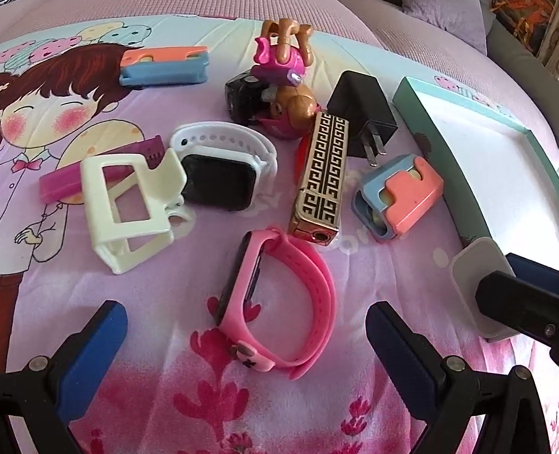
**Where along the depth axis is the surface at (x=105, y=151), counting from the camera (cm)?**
14.6 centimetres

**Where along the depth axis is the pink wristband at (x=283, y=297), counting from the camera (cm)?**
12.9 centimetres

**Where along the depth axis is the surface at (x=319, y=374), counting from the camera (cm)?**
11.4 centimetres

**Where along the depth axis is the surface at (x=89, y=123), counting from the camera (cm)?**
15.0 centimetres

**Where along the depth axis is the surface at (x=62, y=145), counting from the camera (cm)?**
14.0 centimetres

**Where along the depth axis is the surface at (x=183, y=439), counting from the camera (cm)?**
8.5 centimetres

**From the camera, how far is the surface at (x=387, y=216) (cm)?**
14.9 centimetres

